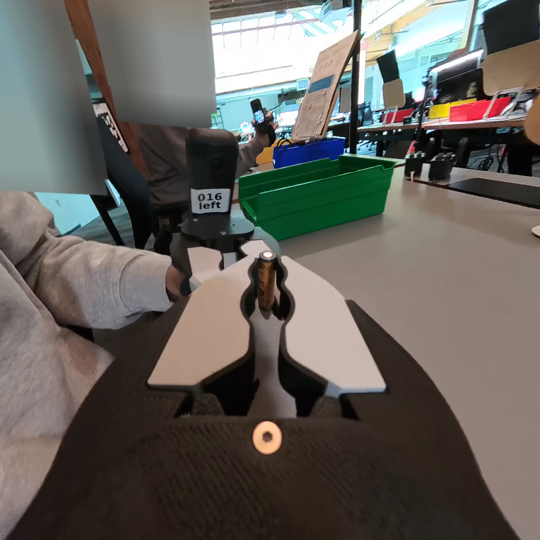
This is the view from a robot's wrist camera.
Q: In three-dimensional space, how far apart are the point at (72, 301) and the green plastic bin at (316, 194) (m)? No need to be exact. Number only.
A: 0.40
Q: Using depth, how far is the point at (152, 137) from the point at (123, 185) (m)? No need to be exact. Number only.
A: 0.23
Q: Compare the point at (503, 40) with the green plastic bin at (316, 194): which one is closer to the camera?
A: green plastic bin at (316, 194)
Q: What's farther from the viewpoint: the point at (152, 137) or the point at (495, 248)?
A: point at (152, 137)
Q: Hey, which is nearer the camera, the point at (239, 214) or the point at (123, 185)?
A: point at (239, 214)
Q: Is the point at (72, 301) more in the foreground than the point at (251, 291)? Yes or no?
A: No
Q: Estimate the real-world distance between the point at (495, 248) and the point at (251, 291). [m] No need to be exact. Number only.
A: 0.41
